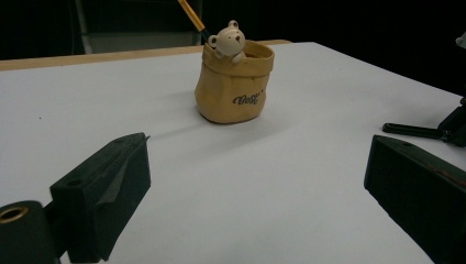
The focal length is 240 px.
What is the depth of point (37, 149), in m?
0.20
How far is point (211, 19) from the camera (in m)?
1.90
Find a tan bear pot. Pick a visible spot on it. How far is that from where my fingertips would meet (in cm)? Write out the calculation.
Where the fingertips would meet: pixel (253, 148), depth ≈ 11.4 cm
Tan bear pot: pixel (232, 84), depth ≈ 24.2 cm
Forward = object depth - fingertip depth = 24.2 - 11.4 = 12.8 cm
Right of the fingertips ≈ -1.1 cm
Down from the fingertips ≈ -5.6 cm
Distance = √(forward² + right² + down²) = √(12.8² + (-1.1)² + (-5.6)²) = 14.0 cm
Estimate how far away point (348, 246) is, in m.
0.17
